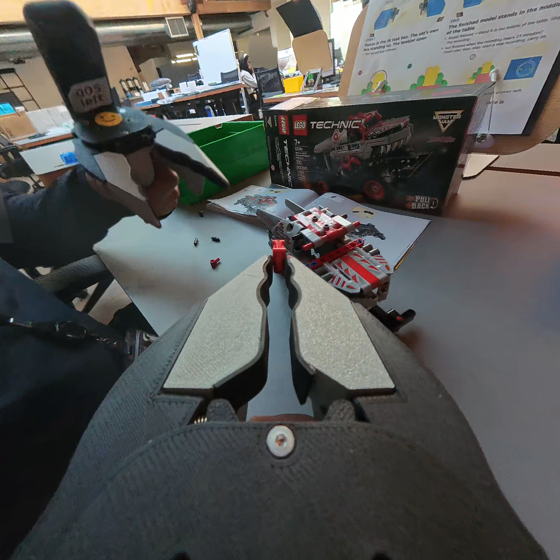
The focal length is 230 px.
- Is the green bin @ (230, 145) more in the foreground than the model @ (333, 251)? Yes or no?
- No.
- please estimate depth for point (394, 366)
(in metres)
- Roughly 0.071 m from the viewpoint.
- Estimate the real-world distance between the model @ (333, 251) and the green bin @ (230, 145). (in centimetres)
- Close to 44.6 cm.
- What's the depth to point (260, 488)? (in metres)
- It's about 0.043 m away.
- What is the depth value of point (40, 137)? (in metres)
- 2.448 m from the camera.
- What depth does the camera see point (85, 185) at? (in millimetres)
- 316 mm or so.
